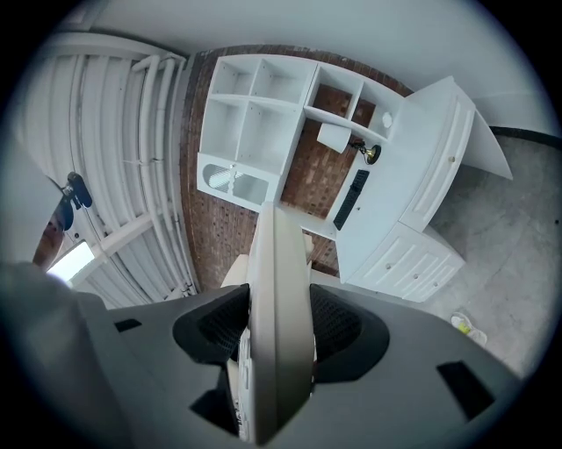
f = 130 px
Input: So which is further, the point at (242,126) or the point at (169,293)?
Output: The point at (169,293)
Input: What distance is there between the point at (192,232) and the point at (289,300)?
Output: 91.5 inches
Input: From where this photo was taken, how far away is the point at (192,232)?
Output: 75.2 inches
